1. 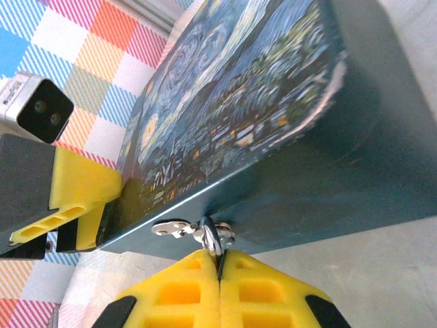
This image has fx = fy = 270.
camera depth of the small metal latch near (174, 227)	10.5 cm
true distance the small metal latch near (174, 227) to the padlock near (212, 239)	2.2 cm
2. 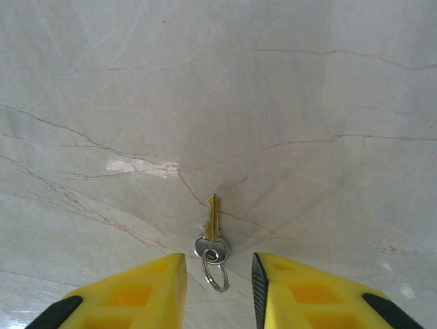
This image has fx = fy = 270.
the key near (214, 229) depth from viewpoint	10.0 cm
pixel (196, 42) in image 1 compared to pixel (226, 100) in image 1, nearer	Pixel (226, 100) in image 1
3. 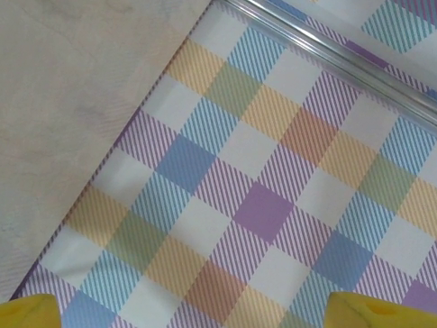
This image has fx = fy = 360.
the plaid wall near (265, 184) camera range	69.6 cm
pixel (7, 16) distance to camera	22.4 cm
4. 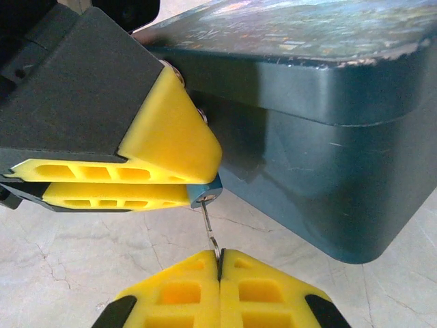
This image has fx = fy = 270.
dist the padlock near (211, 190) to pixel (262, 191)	3.3 cm
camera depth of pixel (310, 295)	6.4 cm
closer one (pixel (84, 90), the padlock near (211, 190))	Pixel (84, 90)
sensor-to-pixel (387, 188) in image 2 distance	8.3 cm
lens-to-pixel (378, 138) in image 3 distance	73.0 cm
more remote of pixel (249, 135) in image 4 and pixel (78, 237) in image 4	Pixel (78, 237) in image 4
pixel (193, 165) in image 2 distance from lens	9.2 cm
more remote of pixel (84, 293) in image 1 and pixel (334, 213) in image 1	Pixel (84, 293) in image 1
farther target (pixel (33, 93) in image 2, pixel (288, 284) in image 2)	Pixel (33, 93) in image 2
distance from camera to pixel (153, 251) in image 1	15.5 cm
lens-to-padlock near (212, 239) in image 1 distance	8.8 cm
